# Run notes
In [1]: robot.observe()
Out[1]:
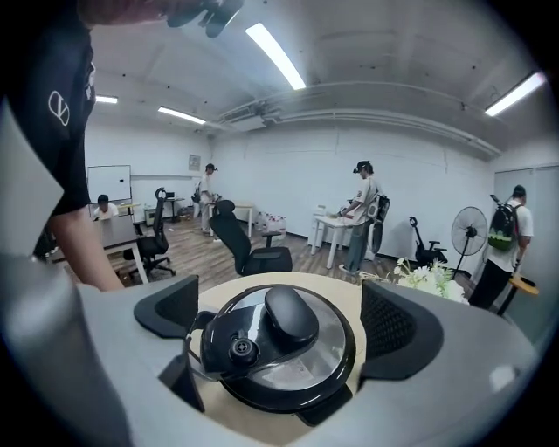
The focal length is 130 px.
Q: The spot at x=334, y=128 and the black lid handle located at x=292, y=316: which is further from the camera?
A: My answer is the spot at x=334, y=128.
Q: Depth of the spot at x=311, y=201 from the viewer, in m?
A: Its depth is about 3.04 m.
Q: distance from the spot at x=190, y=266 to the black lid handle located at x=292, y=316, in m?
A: Roughly 2.19 m.
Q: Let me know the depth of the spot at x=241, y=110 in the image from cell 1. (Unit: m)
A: About 2.57 m.
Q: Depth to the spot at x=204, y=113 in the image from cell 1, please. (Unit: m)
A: That's 3.11 m.
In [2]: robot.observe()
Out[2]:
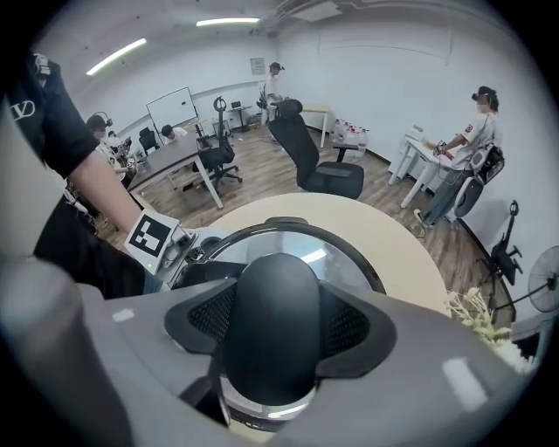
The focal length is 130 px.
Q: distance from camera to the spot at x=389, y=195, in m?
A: Approximately 1.57 m.
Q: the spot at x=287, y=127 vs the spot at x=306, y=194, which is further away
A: That would be the spot at x=287, y=127.
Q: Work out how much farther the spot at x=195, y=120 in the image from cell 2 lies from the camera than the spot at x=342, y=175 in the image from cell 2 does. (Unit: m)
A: My estimate is 2.36 m.
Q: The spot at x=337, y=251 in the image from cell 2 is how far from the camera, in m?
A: 0.16 m or so.
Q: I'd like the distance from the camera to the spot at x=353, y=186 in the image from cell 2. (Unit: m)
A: 1.00 m, roughly.
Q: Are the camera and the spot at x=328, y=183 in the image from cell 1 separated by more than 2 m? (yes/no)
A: yes
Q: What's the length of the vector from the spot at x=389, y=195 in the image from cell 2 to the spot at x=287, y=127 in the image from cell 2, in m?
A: It comes to 1.70 m.
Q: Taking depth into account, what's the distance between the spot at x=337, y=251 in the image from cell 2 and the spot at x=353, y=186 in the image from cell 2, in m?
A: approx 1.05 m
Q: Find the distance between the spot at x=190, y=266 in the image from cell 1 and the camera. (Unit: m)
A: Its depth is about 1.76 m.
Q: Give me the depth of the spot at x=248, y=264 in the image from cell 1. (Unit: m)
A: Estimated at 1.35 m.
